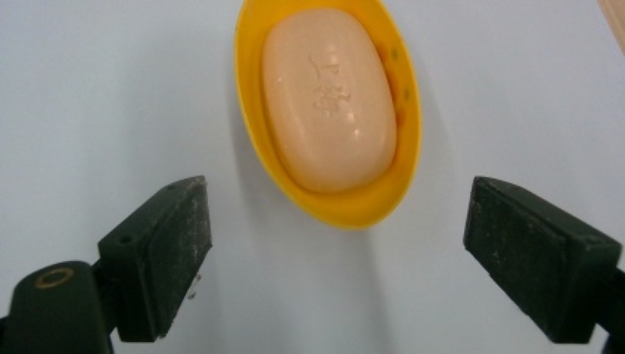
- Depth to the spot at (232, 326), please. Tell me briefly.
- Depth: 16.2 cm.
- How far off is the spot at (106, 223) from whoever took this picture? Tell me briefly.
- Around 17.1 cm.
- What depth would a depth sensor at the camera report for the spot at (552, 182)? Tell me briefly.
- Roughly 18.2 cm.
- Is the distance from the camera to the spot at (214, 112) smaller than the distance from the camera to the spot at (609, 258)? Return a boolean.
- false
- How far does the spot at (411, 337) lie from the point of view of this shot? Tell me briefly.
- Close to 16.3 cm.
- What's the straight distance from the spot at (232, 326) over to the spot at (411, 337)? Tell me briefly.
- Estimated: 9.2 cm.
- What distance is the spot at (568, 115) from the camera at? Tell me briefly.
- The depth is 19.1 cm.
